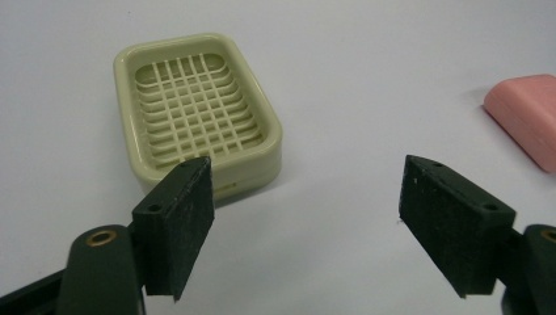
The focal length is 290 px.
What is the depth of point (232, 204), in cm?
17.2
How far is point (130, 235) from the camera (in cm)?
6.7
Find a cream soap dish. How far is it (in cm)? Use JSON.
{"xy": [198, 114], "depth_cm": 18.8}
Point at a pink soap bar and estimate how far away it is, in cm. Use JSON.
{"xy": [529, 118], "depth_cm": 20.2}
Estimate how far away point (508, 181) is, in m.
0.20
